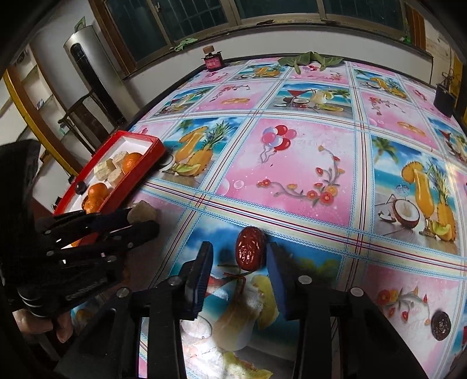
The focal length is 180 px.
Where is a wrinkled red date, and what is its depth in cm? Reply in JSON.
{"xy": [250, 247], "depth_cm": 11.7}
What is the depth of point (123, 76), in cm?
130.9
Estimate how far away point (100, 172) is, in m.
0.23
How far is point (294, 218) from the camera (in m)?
0.14
